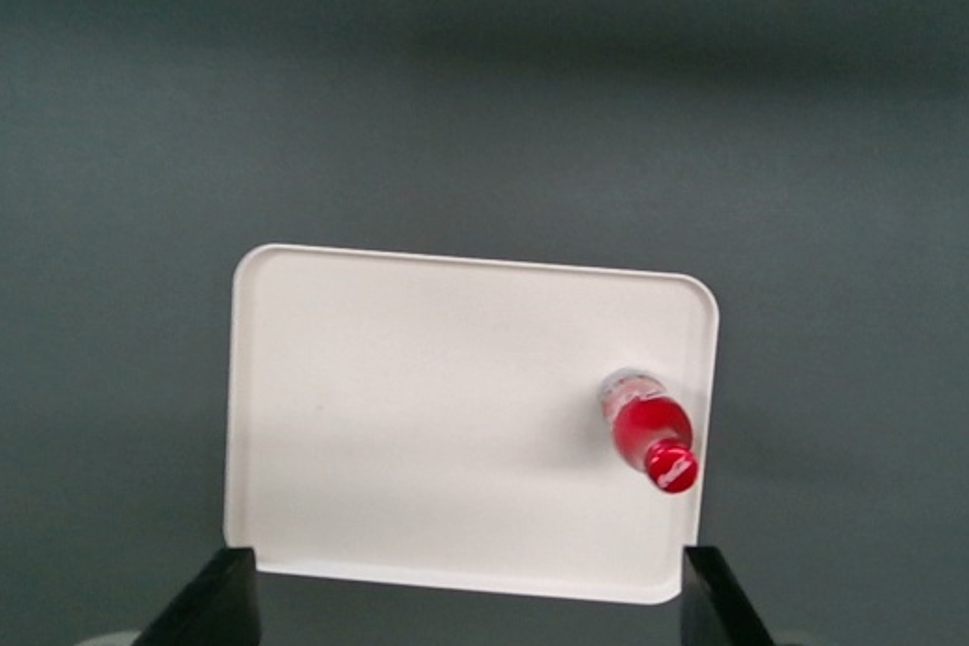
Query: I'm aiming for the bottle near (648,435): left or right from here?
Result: Right, I think.
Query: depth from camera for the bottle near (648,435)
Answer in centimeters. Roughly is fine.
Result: I'd estimate 43 centimetres.
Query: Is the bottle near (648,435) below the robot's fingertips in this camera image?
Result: No.
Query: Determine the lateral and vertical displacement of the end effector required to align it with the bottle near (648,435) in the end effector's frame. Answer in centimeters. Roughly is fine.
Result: You'd move 9 centimetres right and 6 centimetres down.
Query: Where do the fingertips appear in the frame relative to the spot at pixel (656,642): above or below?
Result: In the frame, the fingertips are above the spot at pixel (656,642).
